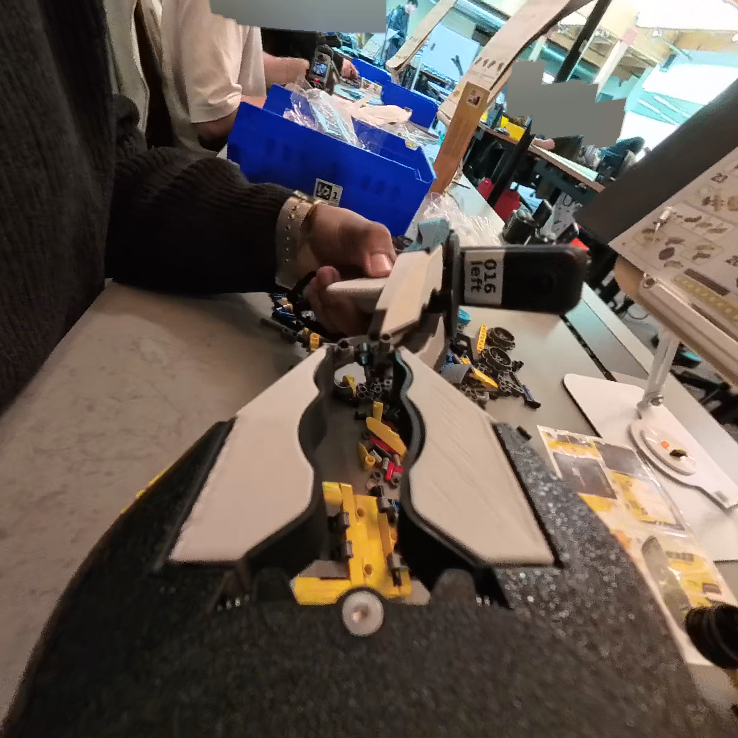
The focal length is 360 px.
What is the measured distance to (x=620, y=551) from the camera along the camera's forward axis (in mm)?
63

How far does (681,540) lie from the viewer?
30.2cm

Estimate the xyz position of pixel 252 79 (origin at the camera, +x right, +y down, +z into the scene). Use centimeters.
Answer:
(-29.9, -74.7, 97.4)

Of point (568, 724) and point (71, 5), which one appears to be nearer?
point (568, 724)

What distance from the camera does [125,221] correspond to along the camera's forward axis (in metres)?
0.289

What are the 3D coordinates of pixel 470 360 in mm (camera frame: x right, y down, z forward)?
(115, -7, 402)

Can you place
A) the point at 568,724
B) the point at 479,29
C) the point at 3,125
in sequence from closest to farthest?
the point at 568,724 → the point at 3,125 → the point at 479,29

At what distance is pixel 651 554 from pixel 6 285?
18.33 inches

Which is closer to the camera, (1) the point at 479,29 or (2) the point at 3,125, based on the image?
(2) the point at 3,125

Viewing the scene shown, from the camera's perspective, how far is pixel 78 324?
0.267 m

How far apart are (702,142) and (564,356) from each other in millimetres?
256

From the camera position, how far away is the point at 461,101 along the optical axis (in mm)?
840

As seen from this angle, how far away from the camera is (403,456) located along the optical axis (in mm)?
271

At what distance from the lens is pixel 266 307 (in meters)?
0.356

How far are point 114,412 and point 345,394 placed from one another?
0.519 ft

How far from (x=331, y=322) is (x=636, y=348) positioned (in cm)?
58.5

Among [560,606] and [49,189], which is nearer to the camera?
[560,606]

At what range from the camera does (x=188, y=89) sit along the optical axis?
0.856 meters

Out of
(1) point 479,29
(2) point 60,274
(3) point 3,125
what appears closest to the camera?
(3) point 3,125

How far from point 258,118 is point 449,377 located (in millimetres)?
425

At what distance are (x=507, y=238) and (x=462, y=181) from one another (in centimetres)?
70.9

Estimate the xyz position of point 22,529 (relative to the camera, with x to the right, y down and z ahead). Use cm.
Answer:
(-16.4, 7.7, 16.9)

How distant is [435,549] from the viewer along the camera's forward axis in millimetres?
68
